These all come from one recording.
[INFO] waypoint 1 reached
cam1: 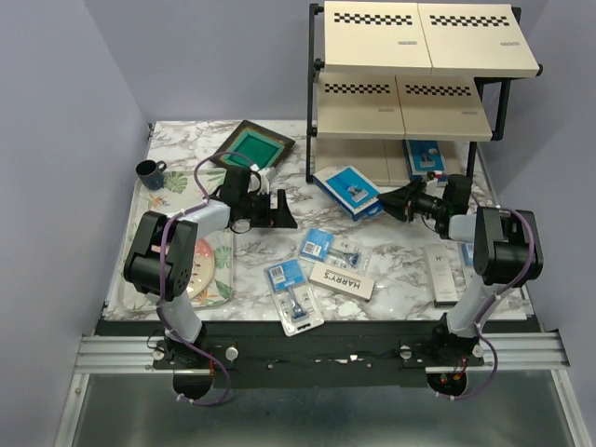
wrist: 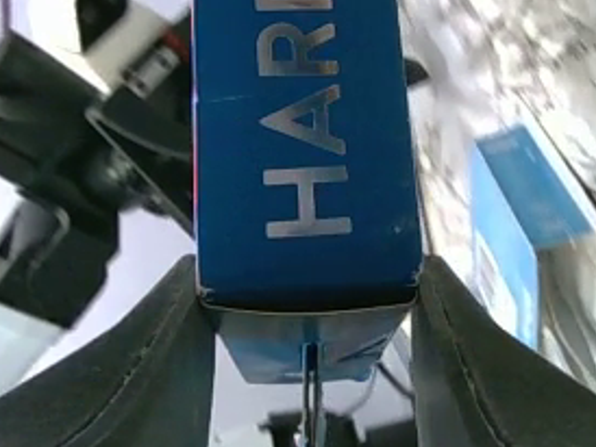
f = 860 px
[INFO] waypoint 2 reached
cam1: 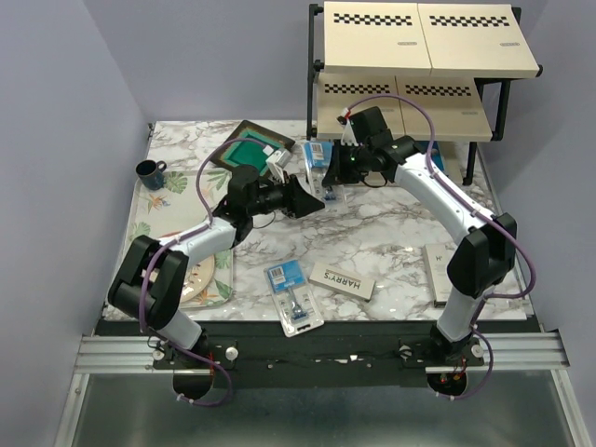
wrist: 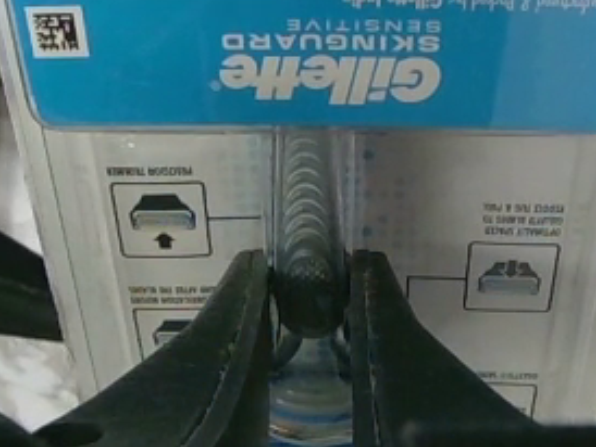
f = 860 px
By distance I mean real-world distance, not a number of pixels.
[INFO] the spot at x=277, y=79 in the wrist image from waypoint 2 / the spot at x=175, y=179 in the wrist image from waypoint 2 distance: 3 centimetres
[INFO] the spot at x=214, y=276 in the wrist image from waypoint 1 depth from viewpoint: 13 centimetres
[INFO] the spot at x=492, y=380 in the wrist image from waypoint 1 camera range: 9 centimetres
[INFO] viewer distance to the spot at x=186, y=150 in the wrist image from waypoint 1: 39 centimetres
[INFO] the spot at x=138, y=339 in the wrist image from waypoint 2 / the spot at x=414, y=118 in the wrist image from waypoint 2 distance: 7 centimetres
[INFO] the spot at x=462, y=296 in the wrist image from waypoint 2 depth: 16 centimetres
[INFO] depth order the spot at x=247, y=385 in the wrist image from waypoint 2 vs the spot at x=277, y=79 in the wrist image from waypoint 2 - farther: the spot at x=277, y=79 in the wrist image from waypoint 2
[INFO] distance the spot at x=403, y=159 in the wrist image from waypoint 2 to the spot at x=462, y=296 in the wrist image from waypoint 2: 4 centimetres
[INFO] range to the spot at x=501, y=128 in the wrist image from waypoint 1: 36 centimetres
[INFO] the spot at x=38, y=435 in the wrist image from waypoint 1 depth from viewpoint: 8 centimetres
